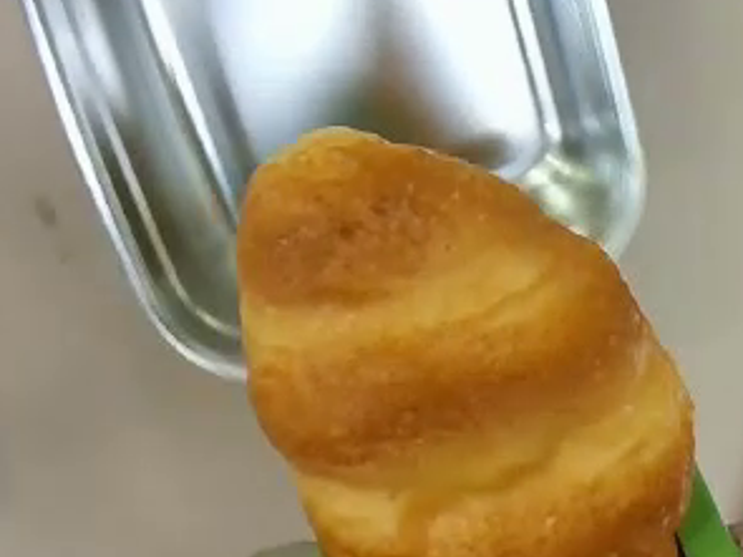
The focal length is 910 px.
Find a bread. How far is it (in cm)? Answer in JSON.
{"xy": [472, 399], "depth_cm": 9.6}
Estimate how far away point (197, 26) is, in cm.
24.8
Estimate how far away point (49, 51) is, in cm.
19.7
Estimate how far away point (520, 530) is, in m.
0.10
